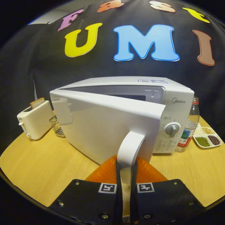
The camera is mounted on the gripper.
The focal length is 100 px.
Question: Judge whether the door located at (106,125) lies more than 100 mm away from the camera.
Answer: yes

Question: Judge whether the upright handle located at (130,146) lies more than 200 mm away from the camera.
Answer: no

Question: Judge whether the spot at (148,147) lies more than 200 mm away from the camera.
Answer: no

